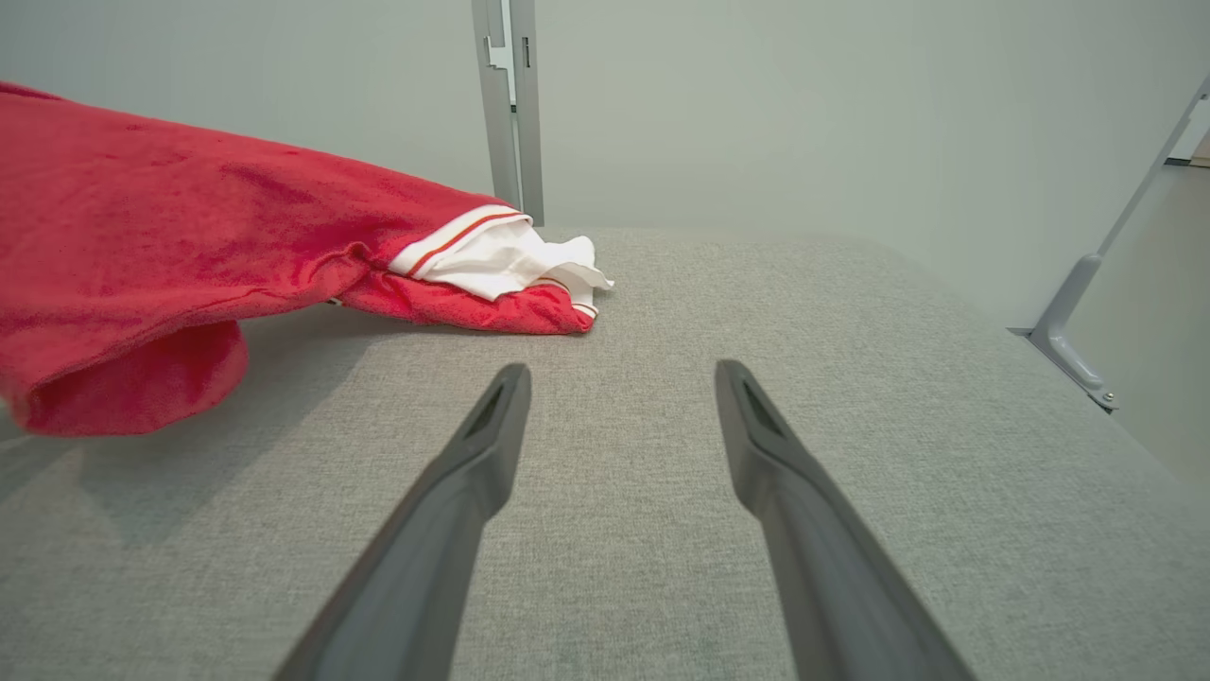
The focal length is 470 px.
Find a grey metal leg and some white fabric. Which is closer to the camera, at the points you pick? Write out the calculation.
Grey metal leg: at (1047, 337), depth ≈ 85.9 cm
White fabric: at (485, 253), depth ≈ 28.6 cm
Compare the depths: 28.6 < 85.9
Answer: white fabric
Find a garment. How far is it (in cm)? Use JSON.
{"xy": [397, 247], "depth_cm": 27.3}
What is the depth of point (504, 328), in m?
0.285
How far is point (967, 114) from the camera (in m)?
0.661
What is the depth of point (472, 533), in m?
0.075
